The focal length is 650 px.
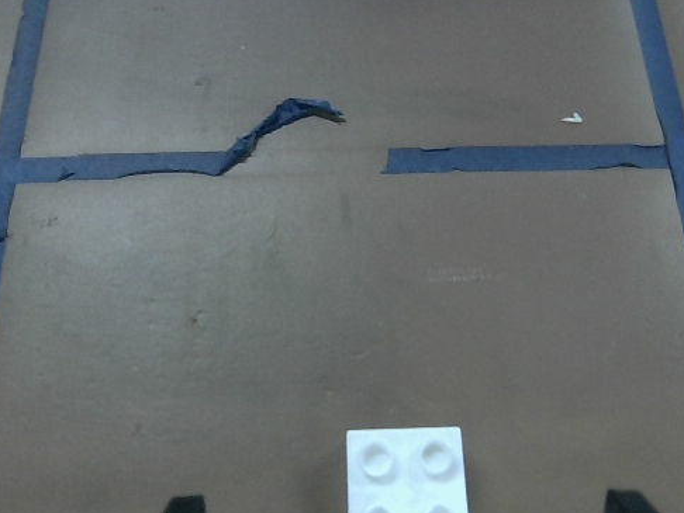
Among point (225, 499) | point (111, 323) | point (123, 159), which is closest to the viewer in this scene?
point (225, 499)

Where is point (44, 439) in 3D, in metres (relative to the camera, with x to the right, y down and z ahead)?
(-0.091, 0.056, 0.200)

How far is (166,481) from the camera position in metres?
0.195

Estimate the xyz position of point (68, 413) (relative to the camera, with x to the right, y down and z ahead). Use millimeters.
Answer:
(-85, 49, 203)

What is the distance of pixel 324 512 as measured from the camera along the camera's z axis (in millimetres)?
191

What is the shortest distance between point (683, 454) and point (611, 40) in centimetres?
15.5

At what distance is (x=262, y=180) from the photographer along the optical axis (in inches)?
9.15

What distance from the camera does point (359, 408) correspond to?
202mm

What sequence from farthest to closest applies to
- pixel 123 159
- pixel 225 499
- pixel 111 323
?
1. pixel 123 159
2. pixel 111 323
3. pixel 225 499

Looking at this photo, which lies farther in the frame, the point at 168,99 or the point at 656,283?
the point at 168,99

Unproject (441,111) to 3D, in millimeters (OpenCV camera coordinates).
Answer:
(37, -53, 242)

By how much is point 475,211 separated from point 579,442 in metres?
0.082

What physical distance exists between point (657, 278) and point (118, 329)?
0.585ft

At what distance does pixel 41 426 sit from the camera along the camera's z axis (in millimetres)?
202

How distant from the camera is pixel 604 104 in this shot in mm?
242

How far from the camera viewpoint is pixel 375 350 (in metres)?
0.209

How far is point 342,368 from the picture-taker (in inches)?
8.15

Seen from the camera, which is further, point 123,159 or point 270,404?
point 123,159

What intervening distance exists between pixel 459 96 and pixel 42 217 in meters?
0.155

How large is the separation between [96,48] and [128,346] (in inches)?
4.74

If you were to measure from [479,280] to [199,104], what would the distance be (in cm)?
12.1

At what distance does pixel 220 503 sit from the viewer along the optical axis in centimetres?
19.2
